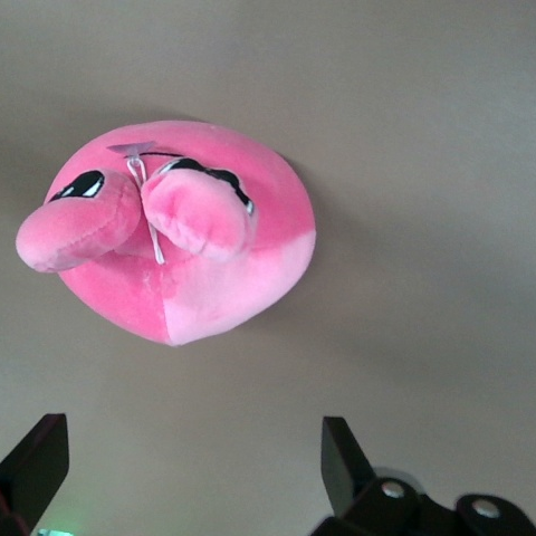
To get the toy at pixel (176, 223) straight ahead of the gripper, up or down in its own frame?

Move up.

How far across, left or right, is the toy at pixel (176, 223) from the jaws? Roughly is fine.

1 cm left, more or less.

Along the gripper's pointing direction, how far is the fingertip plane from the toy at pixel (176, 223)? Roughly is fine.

Approximately 3 cm.

